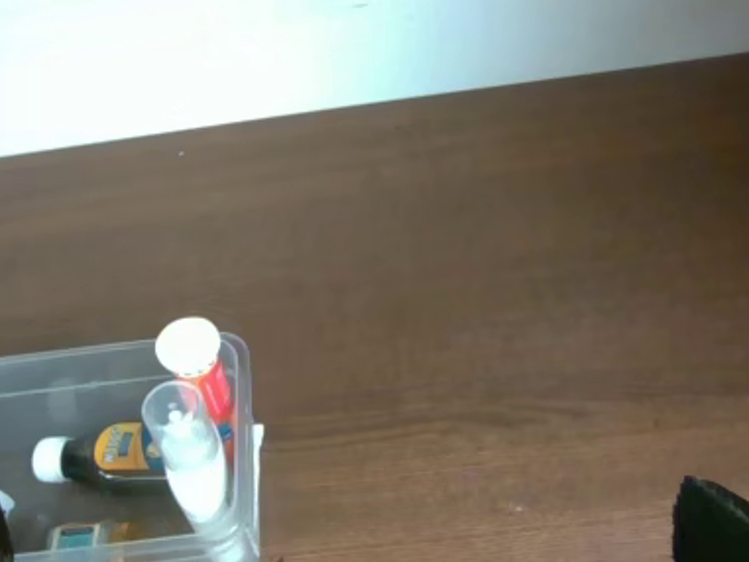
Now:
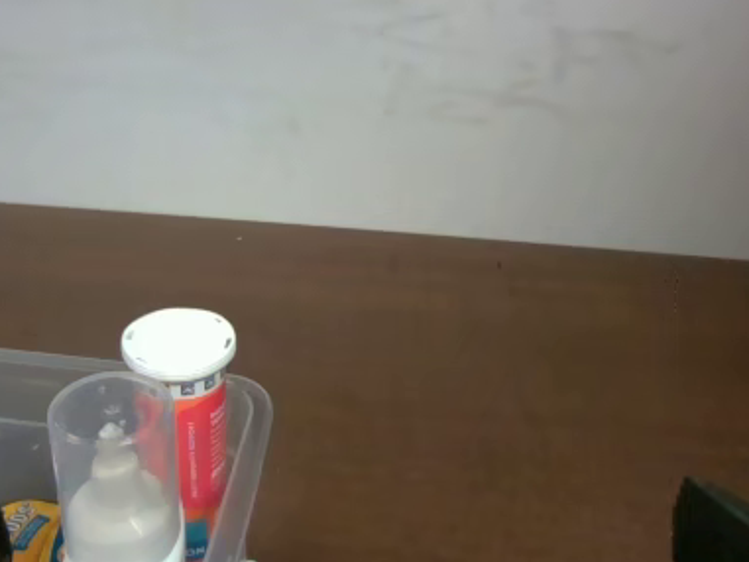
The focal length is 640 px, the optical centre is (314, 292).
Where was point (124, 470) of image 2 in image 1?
[187, 431]
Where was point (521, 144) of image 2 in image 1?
[399, 15]
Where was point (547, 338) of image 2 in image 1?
[437, 196]
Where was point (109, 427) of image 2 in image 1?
[174, 412]
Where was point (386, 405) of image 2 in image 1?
[324, 286]
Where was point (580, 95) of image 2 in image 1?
out of view
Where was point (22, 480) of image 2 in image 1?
[103, 412]
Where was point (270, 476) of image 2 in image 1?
[254, 361]
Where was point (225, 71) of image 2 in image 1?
[122, 4]
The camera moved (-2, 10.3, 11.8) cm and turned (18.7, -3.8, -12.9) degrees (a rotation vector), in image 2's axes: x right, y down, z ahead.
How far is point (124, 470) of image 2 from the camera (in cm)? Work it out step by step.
Match in image 1: (187, 431)
Lens distortion: small
Corrected for the turn = (187, 431) rotated by (-18.7, 3.8, 12.9) degrees = (161, 637)
Disparity in y = 637 - 470 = 167 px
Pixels from centre = 637 - 292 = 345 px
Depth = (focal length * move down - pixels from centre * move ahead) / disparity = (640 * 10.3 - 345 * 11.8) / 167 = (6592 - 4071) / 167 = 2521 / 167 = 15.1 cm
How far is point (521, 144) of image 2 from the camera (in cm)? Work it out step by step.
Match in image 1: (399, 15)
Lens distortion: small
Corrected for the turn = (399, 15) rotated by (-18.7, 3.8, 12.9) degrees = (468, 264)
Disparity in y = 264 - 144 = 120 px
Pixels from centre = 264 - 292 = -28 px
Depth = (focal length * move down - pixels from centre * move ahead) / disparity = (640 * 10.3 - (-28) * 11.8) / 120 = (6592 - (-330.4)) / 120 = 6922.4 / 120 = 57.7 cm
